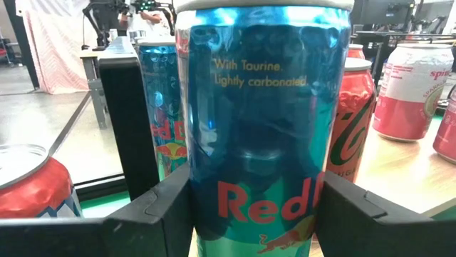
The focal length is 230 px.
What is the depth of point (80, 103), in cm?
344.1
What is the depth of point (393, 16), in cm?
341.3
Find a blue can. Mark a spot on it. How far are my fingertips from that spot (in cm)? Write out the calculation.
Where the fingertips would meet: at (251, 170), depth: about 11.0 cm
Blue can: at (261, 49), depth: about 5.1 cm
Forward = object depth - fingertip depth = 5.1 - 11.0 = -5.9 cm
Right of the fingertips: about -0.3 cm
Down from the fingertips: about -3.7 cm
Straight-line distance = sqrt(forward^2 + right^2 + down^2) = sqrt((-5.9)^2 + (-0.3)^2 + (-3.7)^2) = 7.0 cm
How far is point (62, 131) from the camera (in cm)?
251.3
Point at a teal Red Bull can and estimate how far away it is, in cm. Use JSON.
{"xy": [157, 50], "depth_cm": 12.8}
